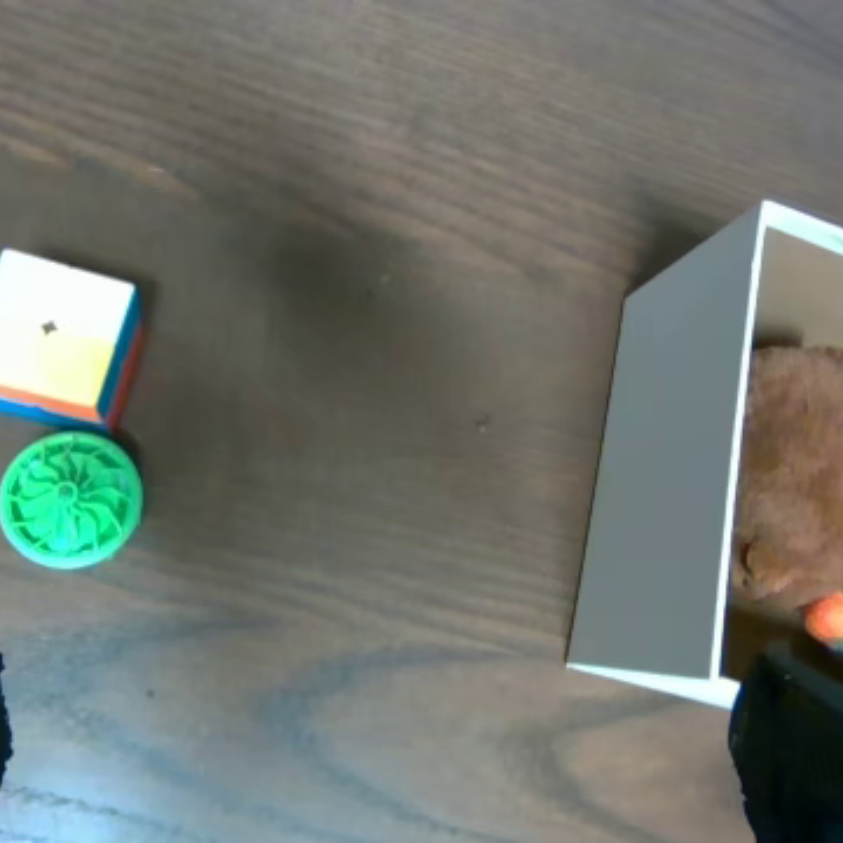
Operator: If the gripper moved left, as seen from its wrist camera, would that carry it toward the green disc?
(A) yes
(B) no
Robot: (A)
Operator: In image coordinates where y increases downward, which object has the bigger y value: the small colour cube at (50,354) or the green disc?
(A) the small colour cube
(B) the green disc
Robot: (B)
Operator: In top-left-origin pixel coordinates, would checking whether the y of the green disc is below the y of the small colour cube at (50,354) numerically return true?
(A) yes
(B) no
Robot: (B)
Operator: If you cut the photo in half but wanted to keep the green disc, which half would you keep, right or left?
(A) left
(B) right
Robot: (A)
